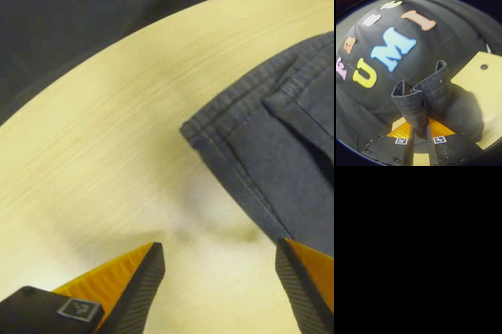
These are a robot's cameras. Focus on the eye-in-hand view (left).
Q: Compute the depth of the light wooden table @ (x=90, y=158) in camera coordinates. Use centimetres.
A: Relative to the camera, the light wooden table @ (x=90, y=158) sits at a depth of 20.4 centimetres.
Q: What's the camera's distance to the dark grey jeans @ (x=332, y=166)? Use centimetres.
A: The camera is separated from the dark grey jeans @ (x=332, y=166) by 18.1 centimetres.
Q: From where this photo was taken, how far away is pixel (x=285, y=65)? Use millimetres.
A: From where the picture was taken, pixel (x=285, y=65) is about 193 millimetres away.
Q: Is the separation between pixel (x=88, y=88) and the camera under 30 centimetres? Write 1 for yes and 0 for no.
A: 1
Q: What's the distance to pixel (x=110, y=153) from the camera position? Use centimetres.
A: From the viewpoint of this photo, pixel (x=110, y=153) is 20.3 centimetres away.
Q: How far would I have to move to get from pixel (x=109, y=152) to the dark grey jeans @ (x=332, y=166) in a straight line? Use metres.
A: The distance separating pixel (x=109, y=152) and the dark grey jeans @ (x=332, y=166) is roughly 0.199 metres.
